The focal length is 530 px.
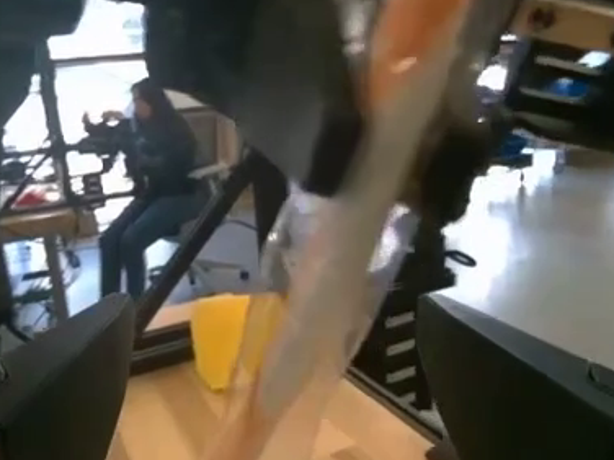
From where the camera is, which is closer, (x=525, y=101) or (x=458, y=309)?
(x=458, y=309)

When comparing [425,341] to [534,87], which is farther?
[534,87]

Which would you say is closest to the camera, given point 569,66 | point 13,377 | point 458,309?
point 13,377

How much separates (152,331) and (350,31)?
61.7 centimetres

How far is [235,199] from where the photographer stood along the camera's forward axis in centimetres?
61.4

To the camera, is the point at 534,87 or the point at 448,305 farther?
the point at 534,87

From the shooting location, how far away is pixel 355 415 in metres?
0.498

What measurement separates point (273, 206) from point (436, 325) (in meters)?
0.532

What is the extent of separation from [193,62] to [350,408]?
0.452 meters

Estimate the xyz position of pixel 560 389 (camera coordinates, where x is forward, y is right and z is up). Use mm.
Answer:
(73, 32, -21)

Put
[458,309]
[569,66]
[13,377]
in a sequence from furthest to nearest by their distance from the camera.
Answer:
[569,66] > [458,309] > [13,377]

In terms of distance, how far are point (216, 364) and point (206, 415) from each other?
2.37 inches

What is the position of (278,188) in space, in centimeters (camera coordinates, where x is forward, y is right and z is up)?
(62.8, -3.5, 4.9)

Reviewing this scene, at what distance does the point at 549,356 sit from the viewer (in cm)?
8.3

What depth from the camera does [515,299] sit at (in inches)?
115.24

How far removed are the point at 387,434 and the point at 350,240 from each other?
1.450 ft

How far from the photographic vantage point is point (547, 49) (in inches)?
5.72

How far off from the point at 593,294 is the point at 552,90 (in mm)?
3143

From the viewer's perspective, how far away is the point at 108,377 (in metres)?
0.085

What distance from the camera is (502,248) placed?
12.354ft

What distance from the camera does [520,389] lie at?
0.080 metres

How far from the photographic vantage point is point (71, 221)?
5.672 feet

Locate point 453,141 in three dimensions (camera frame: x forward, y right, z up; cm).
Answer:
(6.6, 1.7, 1.1)
